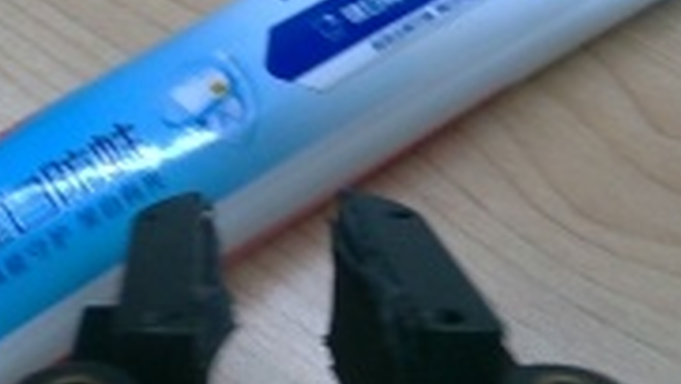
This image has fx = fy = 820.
Question: Find the depth of the spot at pixel [306, 84].
[A] 14 cm
[B] 25 cm
Answer: A

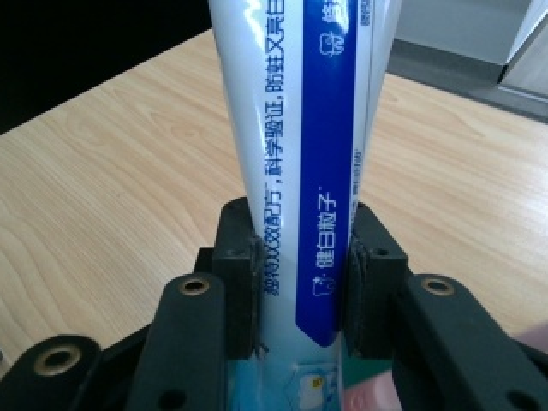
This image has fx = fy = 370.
Question: Find the depth of the spot at pixel [473, 28].
[A] 48 cm
[B] 81 cm
[C] 136 cm
[D] 229 cm
Answer: C

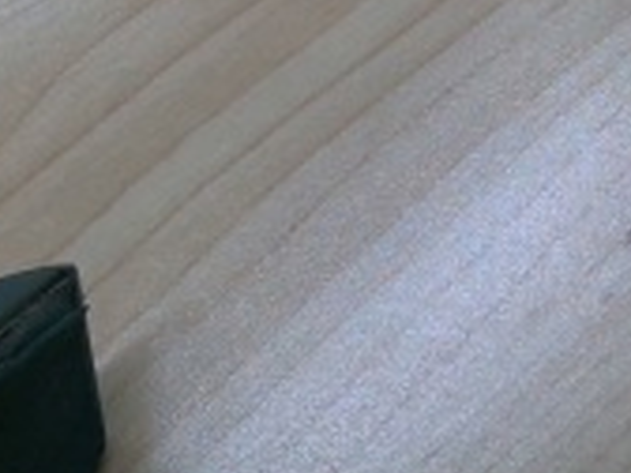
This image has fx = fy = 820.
Question: Find the depth of the spot at pixel [163, 230].
[A] 6 cm
[B] 11 cm
Answer: B

